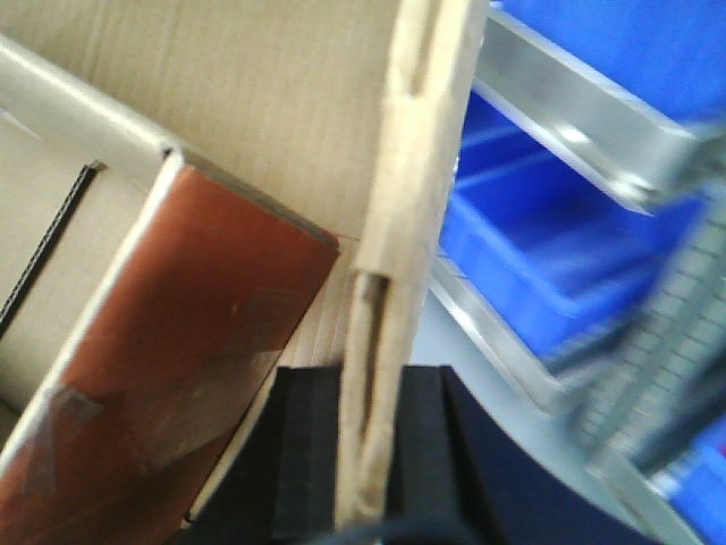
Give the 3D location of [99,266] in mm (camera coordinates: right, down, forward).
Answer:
(-135, 5, 288)

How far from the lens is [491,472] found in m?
0.08

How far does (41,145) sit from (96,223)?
0.06m

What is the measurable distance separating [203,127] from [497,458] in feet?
0.83

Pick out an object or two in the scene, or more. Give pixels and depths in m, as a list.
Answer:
- box (227,92): 0.288 m
- taped reddish-brown panel (170,352): 0.145 m

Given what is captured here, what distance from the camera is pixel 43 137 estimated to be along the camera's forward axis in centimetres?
29.3

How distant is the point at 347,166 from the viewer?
26.3 centimetres

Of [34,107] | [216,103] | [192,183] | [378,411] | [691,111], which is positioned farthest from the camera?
[691,111]

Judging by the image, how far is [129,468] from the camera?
0.16 m

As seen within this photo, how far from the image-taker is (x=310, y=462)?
8.2 centimetres

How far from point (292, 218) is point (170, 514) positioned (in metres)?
0.12

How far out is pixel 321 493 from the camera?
77mm

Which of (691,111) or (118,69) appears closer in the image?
(118,69)

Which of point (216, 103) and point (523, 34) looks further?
point (523, 34)

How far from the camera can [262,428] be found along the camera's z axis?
9.2 centimetres

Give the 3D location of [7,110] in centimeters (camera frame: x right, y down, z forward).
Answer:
(-16.7, -6.8, 26.4)

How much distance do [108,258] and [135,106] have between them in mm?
82

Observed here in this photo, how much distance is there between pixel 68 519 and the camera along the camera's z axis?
14.5 cm
